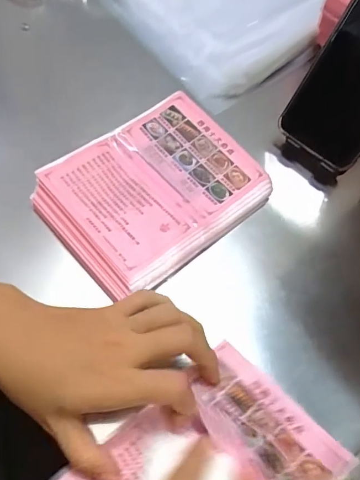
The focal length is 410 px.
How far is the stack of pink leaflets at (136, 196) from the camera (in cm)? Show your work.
Opposite edges: (69, 252), (226, 132)
Physical size: about 17.0 cm
Size in pixels = sqrt((226 - 69)^2 + (252 - 132)^2) = 198 px
Depth = focal length * physical size / size in pixels = 410 * 17.0 / 198 = 35.2 cm
